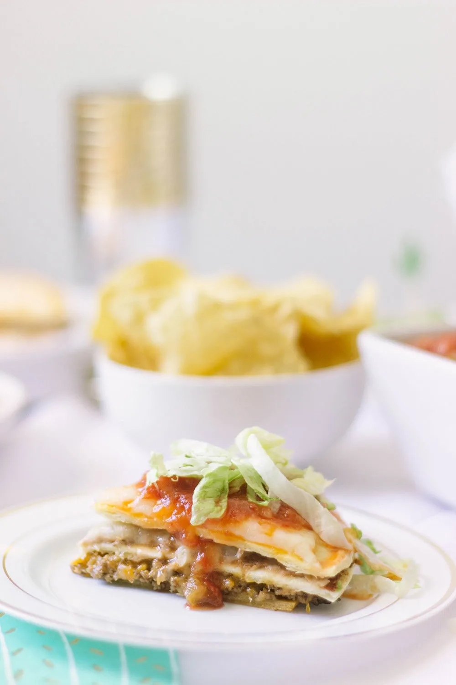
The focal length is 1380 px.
The estimate for the length of the blurred white bowl at (230,405) is 14.2 cm.
Looking at the ground beef layer at (182,581) and the blurred white bowl at (230,405), what sits nearer the lens is the ground beef layer.
Measured end to end, the ground beef layer at (182,581) is approximately 11.0 cm.
